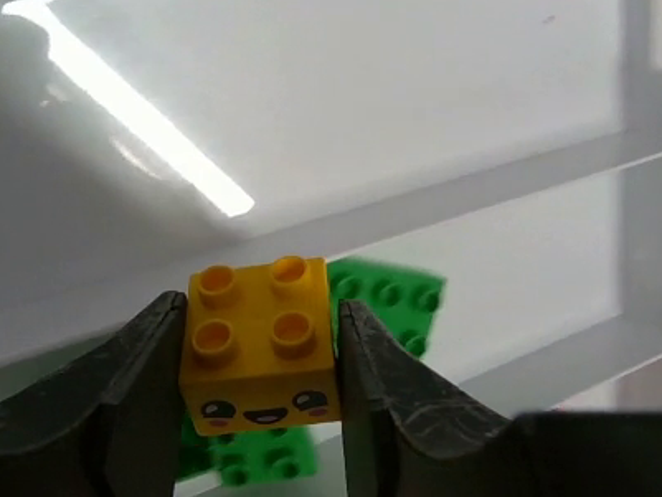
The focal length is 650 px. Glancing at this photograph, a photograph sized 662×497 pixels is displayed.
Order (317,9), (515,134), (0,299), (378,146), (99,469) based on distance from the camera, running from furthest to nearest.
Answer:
1. (515,134)
2. (378,146)
3. (317,9)
4. (0,299)
5. (99,469)

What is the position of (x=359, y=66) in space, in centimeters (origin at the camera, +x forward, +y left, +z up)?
(19.9, -0.9, 5.6)

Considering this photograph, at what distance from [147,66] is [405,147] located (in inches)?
3.44

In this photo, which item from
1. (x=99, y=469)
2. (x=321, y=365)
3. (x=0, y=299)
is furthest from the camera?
(x=0, y=299)

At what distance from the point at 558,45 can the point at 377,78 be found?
0.247 ft

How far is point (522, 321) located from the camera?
0.261 metres

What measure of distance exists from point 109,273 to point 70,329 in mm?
19

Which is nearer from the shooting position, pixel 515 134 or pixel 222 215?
pixel 222 215

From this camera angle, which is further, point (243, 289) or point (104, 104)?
point (104, 104)

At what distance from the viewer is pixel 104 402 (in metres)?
0.083

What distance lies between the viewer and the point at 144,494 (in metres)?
0.097

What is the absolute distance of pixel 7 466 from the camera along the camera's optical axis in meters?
0.050

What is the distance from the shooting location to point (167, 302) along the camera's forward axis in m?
0.135

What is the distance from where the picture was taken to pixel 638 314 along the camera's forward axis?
27.9cm

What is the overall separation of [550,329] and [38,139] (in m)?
0.206

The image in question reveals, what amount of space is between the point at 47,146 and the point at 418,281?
0.124 metres

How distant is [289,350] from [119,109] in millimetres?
86

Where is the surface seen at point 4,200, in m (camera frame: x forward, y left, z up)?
(0.161, 0.084, 0.012)

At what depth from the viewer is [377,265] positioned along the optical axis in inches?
8.44

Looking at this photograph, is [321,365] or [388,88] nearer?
[321,365]

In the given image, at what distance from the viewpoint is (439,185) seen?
0.223 m

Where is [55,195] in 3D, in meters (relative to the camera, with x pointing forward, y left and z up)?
(0.167, 0.073, 0.014)

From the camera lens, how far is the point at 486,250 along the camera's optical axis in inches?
9.56
